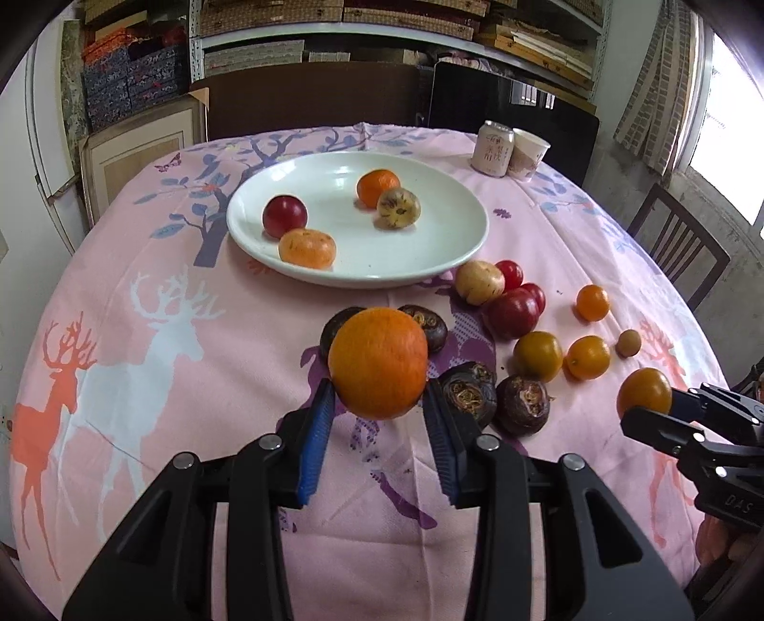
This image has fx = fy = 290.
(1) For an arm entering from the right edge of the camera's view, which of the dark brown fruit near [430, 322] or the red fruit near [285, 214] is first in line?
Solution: The dark brown fruit
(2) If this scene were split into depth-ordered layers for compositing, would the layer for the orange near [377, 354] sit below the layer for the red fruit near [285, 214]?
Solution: No
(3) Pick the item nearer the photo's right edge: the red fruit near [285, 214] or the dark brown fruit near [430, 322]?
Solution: The dark brown fruit
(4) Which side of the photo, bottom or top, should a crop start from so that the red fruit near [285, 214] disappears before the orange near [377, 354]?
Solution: Top
